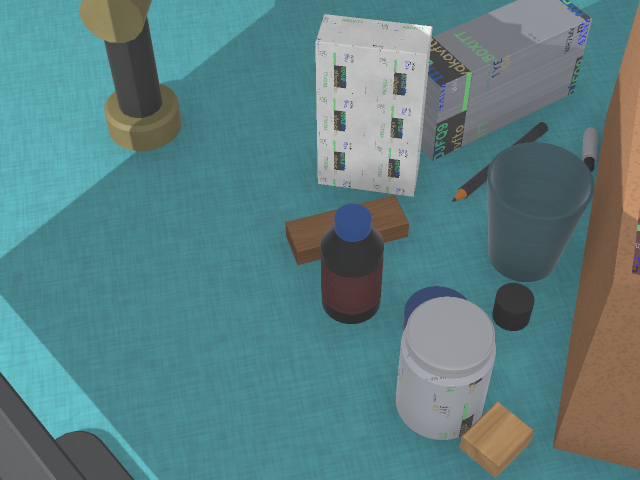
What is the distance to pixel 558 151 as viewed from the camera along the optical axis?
33.77 inches

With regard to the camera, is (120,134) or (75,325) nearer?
(75,325)

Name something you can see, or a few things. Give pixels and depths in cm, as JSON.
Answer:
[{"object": "bottle", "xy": [351, 266], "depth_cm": 80.3}, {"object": "jar", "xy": [445, 367], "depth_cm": 71.0}]

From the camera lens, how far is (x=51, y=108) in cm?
104.6

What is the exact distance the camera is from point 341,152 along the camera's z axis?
93.1 cm

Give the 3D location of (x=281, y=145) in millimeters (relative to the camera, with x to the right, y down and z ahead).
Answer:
(-40, -97, 1007)

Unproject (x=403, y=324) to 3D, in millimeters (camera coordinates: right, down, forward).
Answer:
(73, 74, 857)

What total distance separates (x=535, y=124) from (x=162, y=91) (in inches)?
15.29

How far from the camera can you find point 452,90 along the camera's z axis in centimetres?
92.7

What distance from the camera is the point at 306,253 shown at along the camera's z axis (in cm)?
89.6

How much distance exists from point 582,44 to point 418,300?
13.40 inches

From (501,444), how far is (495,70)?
370 millimetres

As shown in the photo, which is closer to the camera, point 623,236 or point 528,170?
point 623,236

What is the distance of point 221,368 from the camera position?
32.95 inches

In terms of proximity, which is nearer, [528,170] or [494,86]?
[528,170]

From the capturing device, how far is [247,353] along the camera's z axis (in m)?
0.846

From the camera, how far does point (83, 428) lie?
802 millimetres

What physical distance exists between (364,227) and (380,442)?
174 mm
